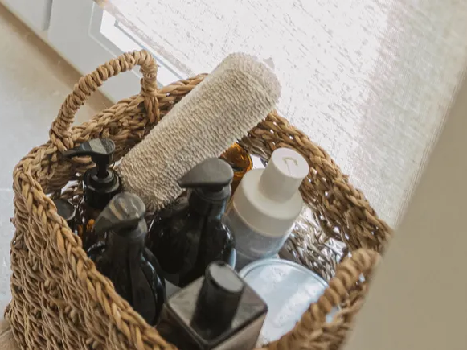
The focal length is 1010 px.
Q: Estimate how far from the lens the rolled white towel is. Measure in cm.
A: 115.6 cm
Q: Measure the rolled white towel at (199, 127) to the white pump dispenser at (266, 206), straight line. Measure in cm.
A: 11.8 cm
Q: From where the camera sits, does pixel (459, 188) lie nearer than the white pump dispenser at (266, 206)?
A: yes
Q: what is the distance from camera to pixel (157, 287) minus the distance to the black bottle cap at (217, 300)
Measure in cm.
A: 15.0 cm
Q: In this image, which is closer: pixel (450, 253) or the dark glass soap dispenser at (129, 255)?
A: pixel (450, 253)
